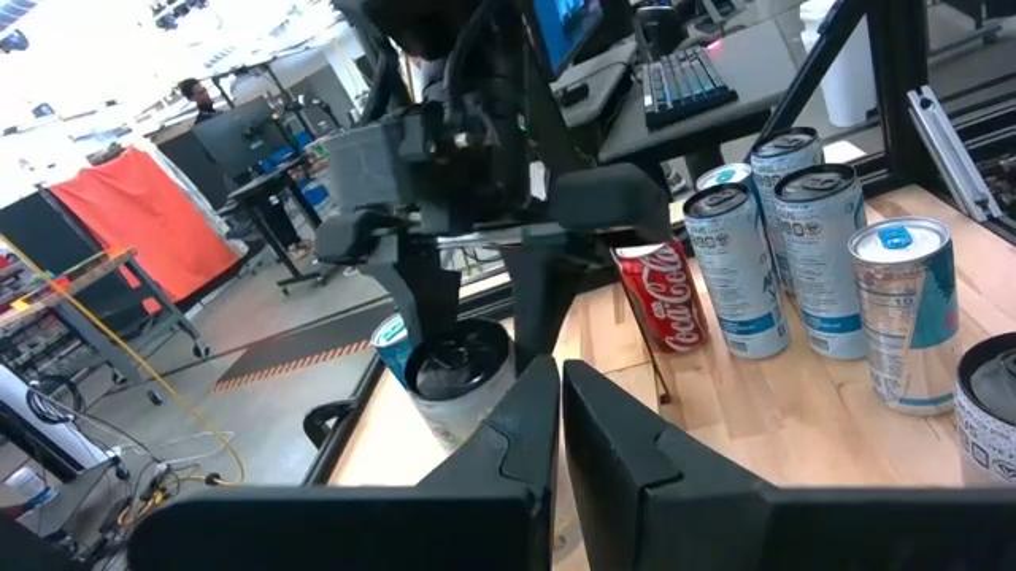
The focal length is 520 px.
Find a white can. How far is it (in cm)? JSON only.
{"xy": [819, 199], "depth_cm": 35.9}
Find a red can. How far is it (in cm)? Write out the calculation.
Pixel: (658, 279)
Edge pixels: (637, 305), (694, 286)
Span in pixels = sqrt((694 - 637)^2 + (305 - 286)^2) = 60 px
Physical span: about 5.6 cm
Depth = focal length * physical span / span in pixels = 520 * 5.6 / 60 = 48.5 cm
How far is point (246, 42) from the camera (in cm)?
499.9
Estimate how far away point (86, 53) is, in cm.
462.4
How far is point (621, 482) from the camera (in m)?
0.066
